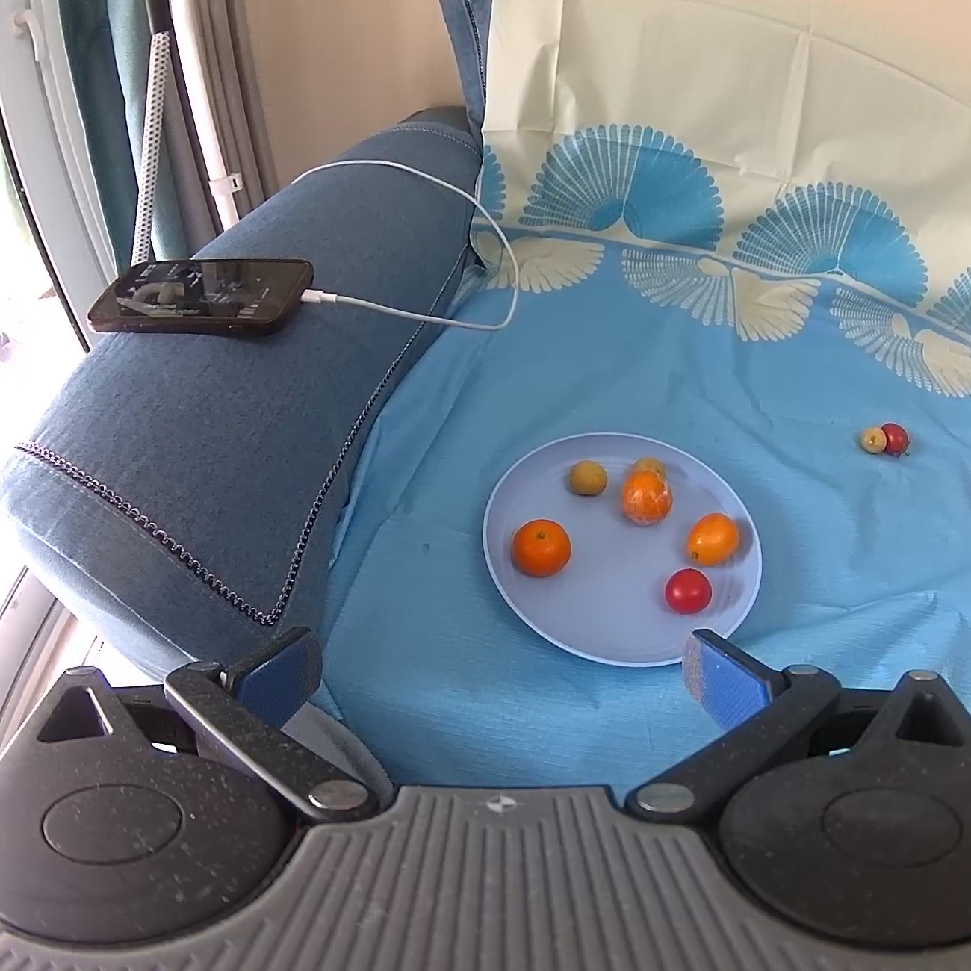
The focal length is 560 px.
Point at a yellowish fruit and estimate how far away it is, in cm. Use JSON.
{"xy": [587, 476], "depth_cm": 40.2}
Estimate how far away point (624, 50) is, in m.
0.482
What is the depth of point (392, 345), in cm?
44.9
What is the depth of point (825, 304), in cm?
57.6
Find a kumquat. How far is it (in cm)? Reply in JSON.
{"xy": [712, 538], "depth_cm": 35.9}
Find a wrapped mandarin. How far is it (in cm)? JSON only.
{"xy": [647, 499], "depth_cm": 37.6}
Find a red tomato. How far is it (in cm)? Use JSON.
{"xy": [688, 591], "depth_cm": 33.8}
